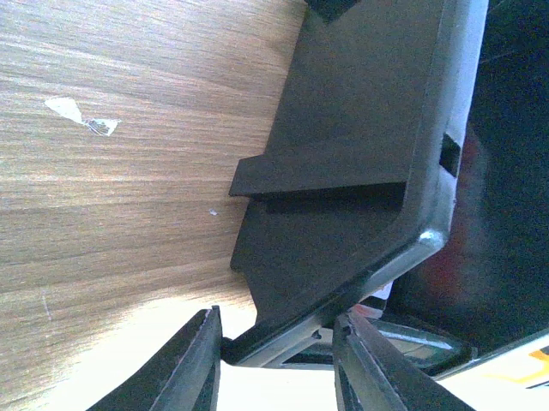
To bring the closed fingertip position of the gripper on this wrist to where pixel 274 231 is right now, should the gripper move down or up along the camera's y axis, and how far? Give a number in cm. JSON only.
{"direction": "up", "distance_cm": 2.7}

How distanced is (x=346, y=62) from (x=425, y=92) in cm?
4.4

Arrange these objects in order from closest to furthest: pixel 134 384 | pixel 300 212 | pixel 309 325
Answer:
1. pixel 134 384
2. pixel 309 325
3. pixel 300 212

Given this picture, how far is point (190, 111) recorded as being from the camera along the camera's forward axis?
115mm

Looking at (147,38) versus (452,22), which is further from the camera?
(147,38)

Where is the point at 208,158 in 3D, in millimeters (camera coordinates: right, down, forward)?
(-23, -18, 119)

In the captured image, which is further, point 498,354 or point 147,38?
point 498,354

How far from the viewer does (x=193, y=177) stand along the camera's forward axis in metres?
0.116

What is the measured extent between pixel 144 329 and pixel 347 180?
0.077 metres

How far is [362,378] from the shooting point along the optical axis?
0.069m

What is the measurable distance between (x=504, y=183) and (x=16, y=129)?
0.619ft

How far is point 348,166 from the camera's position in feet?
0.275

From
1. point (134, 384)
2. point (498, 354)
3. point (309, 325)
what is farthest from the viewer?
point (498, 354)

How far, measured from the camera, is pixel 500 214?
0.155 m

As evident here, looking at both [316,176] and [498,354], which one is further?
[498,354]

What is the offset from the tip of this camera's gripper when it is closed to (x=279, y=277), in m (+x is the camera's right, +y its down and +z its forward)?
(0.001, -0.014, 0.003)

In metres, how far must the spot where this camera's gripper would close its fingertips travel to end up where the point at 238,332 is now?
0.036

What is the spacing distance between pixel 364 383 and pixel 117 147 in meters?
0.091

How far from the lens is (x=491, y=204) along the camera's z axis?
0.518 feet

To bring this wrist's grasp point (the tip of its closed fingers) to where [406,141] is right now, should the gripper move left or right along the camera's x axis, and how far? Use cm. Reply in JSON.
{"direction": "right", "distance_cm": 2.8}

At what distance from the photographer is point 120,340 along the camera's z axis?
0.101 meters

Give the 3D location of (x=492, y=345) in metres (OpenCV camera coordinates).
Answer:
(0.092, 0.057, 0.139)

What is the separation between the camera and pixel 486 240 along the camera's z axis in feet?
0.511

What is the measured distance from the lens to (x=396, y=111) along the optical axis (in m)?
0.084

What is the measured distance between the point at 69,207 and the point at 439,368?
5.97 inches

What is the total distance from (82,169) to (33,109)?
1.9cm

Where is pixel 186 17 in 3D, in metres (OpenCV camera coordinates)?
(-0.030, -0.066, 0.115)
